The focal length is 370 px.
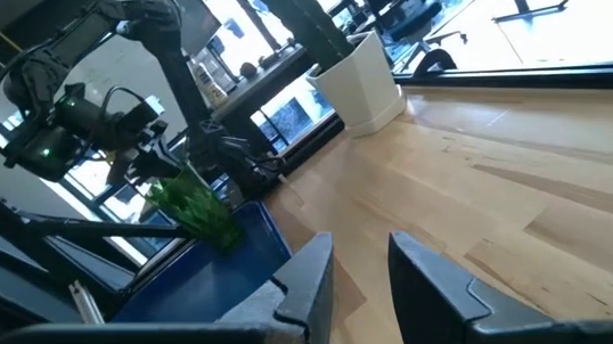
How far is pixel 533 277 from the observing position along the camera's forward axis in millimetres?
254

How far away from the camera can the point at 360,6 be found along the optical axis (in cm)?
341.2

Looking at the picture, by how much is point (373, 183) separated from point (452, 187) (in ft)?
0.456

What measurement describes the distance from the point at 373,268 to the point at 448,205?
4.02 inches

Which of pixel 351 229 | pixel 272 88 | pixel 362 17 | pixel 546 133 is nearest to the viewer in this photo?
pixel 546 133

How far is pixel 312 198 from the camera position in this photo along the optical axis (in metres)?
0.606

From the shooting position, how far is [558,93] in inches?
15.82

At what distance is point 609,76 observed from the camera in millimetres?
351

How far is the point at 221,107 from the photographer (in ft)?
3.768

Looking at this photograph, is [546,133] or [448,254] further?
[546,133]

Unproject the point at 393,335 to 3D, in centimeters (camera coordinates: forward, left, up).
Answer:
(29.4, -7.2, -13.4)

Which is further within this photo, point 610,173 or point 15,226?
point 15,226

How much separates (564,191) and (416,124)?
300 millimetres

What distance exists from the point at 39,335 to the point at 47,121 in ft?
2.029

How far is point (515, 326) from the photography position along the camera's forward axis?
55mm

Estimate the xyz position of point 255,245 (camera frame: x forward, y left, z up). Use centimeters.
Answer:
(60.2, 8.1, -11.9)

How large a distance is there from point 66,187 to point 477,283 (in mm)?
3912

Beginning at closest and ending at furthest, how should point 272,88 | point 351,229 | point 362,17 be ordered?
point 351,229, point 272,88, point 362,17

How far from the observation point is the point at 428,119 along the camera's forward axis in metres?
0.565

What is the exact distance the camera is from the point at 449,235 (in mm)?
343

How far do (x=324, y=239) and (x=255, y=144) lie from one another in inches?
39.51

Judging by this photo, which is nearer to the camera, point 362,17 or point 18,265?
point 18,265

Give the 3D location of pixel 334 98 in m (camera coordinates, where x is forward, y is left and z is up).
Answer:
(0.646, -0.050, 0.127)
